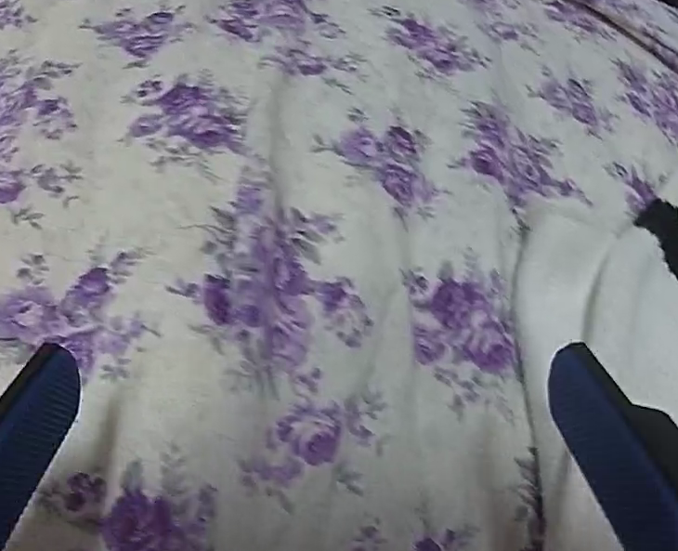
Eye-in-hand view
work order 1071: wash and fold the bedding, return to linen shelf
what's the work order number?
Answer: 1071
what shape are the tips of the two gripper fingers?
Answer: rounded
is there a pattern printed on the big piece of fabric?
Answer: yes, there is
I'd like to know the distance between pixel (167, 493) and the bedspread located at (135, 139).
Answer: 13.8 cm
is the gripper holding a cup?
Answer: no, it isn't
